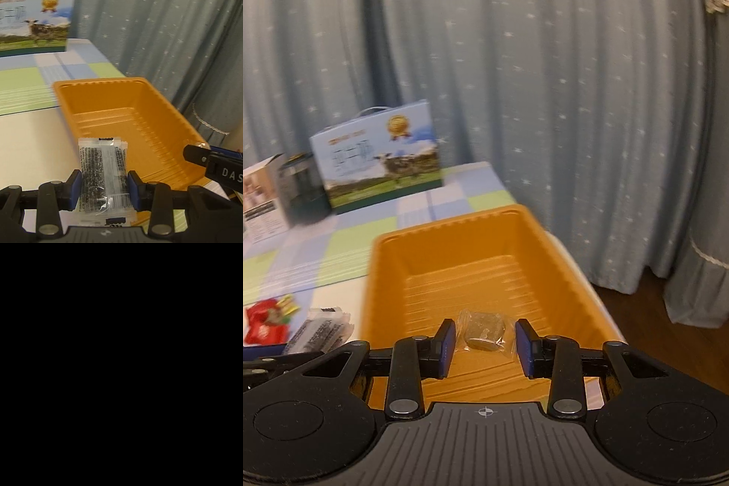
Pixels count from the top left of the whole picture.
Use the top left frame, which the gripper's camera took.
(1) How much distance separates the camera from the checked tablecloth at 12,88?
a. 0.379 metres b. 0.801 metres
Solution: a.
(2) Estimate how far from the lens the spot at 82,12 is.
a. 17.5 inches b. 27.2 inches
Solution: b.
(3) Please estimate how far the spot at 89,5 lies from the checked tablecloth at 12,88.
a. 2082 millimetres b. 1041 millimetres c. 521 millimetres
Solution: c.
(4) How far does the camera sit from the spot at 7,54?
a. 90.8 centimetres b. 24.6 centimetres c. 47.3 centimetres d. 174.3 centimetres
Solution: c.
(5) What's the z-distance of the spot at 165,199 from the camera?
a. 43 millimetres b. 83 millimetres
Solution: b.
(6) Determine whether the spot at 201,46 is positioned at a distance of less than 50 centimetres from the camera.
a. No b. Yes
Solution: a.
